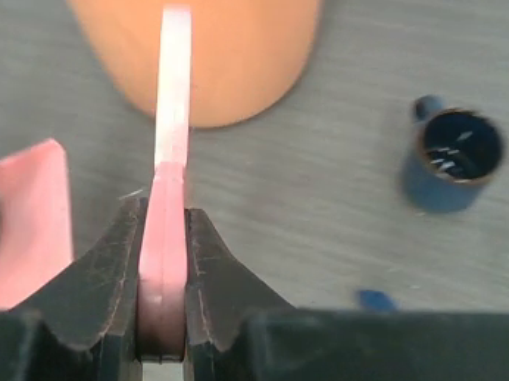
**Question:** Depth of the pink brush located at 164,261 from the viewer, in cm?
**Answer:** It's roughly 10.4 cm from the lens.

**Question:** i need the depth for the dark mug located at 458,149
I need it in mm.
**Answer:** I'd say 470 mm.

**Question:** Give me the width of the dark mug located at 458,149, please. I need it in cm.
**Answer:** Maybe 6.5 cm.

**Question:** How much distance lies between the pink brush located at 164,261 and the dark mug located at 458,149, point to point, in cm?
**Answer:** I'd say 43.5 cm.

